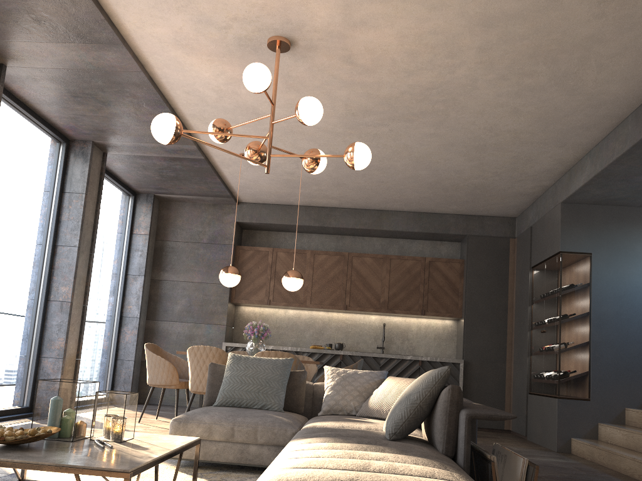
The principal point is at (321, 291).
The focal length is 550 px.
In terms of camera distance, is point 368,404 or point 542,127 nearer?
point 368,404

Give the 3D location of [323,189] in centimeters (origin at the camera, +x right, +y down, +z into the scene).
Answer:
(4, -136, 738)

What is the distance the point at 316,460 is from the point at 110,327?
6.14 meters

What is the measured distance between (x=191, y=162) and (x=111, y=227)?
5.37ft

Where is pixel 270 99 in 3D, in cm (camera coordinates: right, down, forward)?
(-36, -135, 390)

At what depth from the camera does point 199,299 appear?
319 inches

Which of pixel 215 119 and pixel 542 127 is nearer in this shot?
pixel 215 119

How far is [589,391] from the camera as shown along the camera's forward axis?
597cm

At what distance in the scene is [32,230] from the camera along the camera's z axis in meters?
5.62

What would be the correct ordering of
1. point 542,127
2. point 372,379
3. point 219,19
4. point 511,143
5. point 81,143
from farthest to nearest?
point 81,143 > point 511,143 > point 542,127 > point 372,379 > point 219,19

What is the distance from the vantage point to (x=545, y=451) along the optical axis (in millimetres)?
5929

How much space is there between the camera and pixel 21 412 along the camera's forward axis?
18.3 ft

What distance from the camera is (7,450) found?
7.06 ft

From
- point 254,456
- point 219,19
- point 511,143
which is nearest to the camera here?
point 254,456

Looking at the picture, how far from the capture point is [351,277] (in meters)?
8.17

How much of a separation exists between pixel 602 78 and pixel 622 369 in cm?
323

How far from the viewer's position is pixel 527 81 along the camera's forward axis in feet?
14.2

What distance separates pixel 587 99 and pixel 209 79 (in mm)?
3143

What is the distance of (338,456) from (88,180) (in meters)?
5.02

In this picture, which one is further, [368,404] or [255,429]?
[368,404]

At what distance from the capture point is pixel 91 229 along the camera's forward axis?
6.31 m

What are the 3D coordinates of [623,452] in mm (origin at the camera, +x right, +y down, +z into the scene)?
(2702, 1442, 4945)

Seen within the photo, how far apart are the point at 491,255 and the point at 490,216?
0.59 metres
